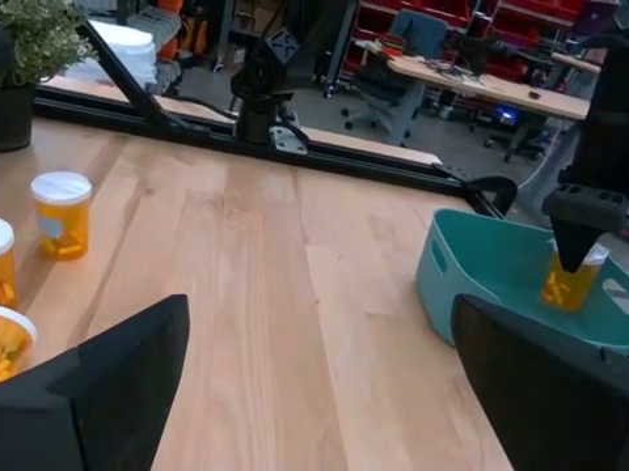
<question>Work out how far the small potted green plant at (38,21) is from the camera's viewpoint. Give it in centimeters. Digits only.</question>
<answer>40.4</answer>
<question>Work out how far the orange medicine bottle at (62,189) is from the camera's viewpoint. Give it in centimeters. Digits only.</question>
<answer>34.0</answer>
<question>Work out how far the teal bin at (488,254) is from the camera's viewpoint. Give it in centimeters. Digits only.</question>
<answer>47.5</answer>
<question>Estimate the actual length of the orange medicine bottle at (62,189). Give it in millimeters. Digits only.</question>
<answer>75</answer>
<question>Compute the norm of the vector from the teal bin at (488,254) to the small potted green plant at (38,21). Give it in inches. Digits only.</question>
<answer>20.6</answer>
